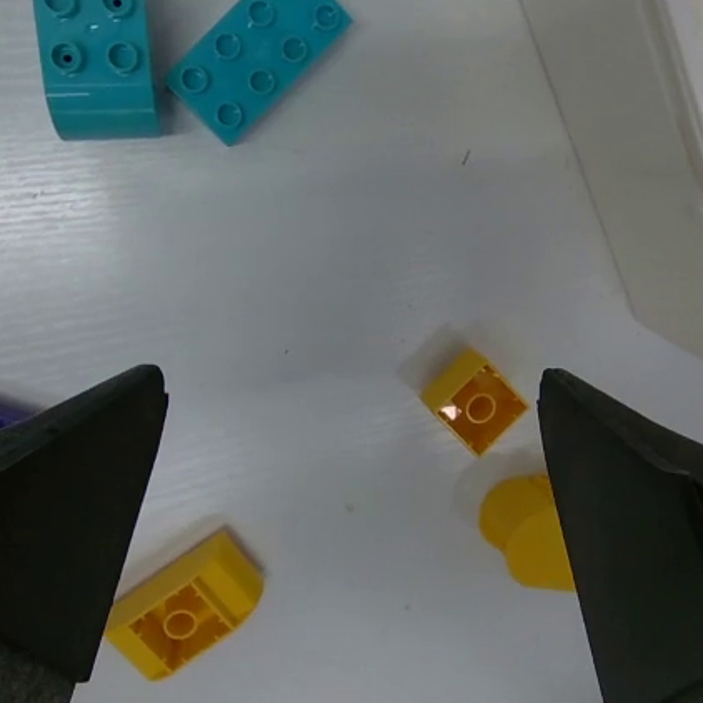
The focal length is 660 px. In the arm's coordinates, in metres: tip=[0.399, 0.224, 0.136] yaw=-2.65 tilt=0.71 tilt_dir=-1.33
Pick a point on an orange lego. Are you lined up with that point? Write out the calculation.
Orange lego: at (475, 402)
Where the gripper would land, going straight down: (301, 290)
Gap right in the picture ≈ 0.072 m
Gap up in the picture ≈ -0.049 m
Picture right, in the arm's axes = (cos(yaw), sin(yaw)) = (cos(-2.65), sin(-2.65)) = (-0.882, -0.472)
Picture up, in the arm's axes = (-sin(yaw), cos(yaw)) = (0.472, -0.882)
Move = gap right × picture right + gap up × picture up = 0.072 × (-0.882, -0.472) + (-0.049) × (0.472, -0.882) = (-0.087, 0.009) m
New position = tip + move = (0.399, 0.224) + (-0.087, 0.009) = (0.312, 0.233) m
Distance to move = √((-0.087)² + 0.009²) = 0.087 m
Lined up (within 0.02 m)? 0.087 ≥ 0.02, so no
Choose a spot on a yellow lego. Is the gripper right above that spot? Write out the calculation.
Yellow lego: at (523, 528)
Where the gripper would land, going straight down: (301, 290)
Gap right in the picture ≈ 0.092 m
Gap up in the picture ≈ -0.102 m
Picture right, in the arm's axes = (cos(yaw), sin(yaw)) = (cos(-2.65), sin(-2.65)) = (-0.882, -0.472)
Picture up, in the arm's axes = (-sin(yaw), cos(yaw)) = (0.472, -0.882)
Move = gap right × picture right + gap up × picture up = 0.092 × (-0.882, -0.472) + (-0.102) × (0.472, -0.882) = (-0.129, 0.047) m
New position = tip + move = (0.399, 0.224) + (-0.129, 0.047) = (0.270, 0.271) m
Distance to move = √((-0.129)² + 0.047²) = 0.137 m
Lined up (within 0.02 m)? 0.137 ≥ 0.02, so no
